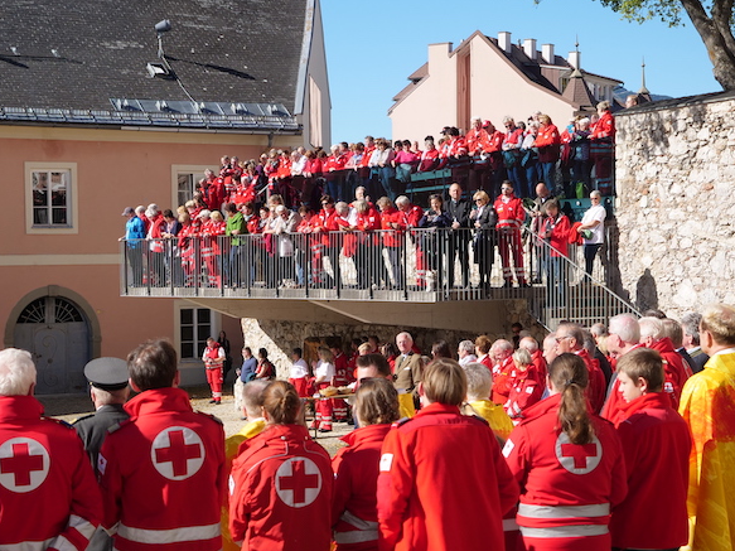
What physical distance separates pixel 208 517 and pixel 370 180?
57.2ft

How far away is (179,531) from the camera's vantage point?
5379 millimetres

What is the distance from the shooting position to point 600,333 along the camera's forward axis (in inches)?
400

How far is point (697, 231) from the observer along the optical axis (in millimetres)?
17031

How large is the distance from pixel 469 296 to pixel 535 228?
4.46ft

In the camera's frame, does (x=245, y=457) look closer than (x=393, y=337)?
Yes

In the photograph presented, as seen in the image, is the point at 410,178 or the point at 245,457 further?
the point at 410,178

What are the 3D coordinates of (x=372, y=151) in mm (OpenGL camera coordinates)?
(84, 2192, -22581)

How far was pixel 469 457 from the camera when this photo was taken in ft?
17.9

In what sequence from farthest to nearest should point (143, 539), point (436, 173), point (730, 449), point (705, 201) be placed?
point (436, 173)
point (705, 201)
point (730, 449)
point (143, 539)

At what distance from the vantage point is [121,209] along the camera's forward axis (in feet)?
98.2

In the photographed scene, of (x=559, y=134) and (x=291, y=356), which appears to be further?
(x=291, y=356)

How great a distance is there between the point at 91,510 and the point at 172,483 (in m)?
0.39

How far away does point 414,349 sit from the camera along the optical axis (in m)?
20.7

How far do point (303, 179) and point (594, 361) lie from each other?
15.0 metres

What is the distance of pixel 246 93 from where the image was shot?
32608 millimetres

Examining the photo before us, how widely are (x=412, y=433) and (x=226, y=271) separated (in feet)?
58.1

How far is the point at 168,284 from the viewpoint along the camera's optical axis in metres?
24.2

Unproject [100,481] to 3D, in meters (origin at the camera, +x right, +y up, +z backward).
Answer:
(-1.17, -0.90, -5.47)

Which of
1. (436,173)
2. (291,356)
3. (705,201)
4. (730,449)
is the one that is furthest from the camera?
(291,356)

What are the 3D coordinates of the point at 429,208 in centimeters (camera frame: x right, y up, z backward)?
(96, 104, -1984)

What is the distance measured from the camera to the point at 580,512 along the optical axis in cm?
579

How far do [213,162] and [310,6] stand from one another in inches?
274
